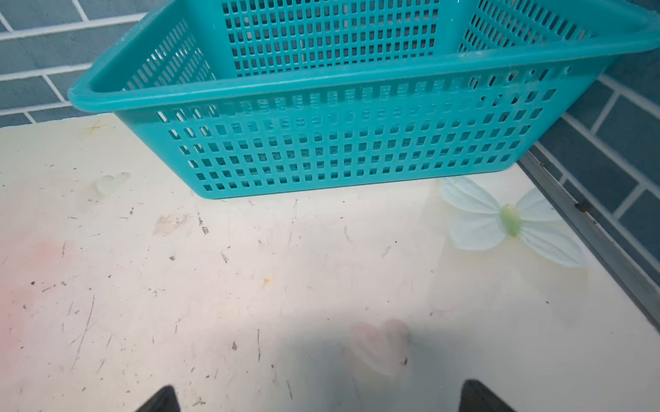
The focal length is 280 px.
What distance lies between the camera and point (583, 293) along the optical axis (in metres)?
0.184

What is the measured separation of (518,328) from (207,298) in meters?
0.196

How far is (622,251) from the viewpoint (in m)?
0.260

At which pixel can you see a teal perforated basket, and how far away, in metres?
[342,145], 0.212 metres

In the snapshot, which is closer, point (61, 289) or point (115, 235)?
point (61, 289)

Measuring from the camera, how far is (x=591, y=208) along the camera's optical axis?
28.9 cm

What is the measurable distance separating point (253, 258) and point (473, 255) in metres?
0.158

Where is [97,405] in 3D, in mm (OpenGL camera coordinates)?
(-132, -106, -144)

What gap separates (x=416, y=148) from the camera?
223 millimetres

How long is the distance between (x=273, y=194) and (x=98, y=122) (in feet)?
0.956

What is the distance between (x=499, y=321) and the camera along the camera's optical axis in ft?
0.568

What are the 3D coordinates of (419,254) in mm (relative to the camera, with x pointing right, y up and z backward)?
(63, -33, -207)

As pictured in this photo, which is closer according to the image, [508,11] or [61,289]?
[61,289]

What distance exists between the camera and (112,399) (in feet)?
0.481

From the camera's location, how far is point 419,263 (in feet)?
0.662

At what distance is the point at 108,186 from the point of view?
0.900 feet

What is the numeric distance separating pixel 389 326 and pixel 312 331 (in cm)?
4.7

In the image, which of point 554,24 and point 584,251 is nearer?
point 584,251
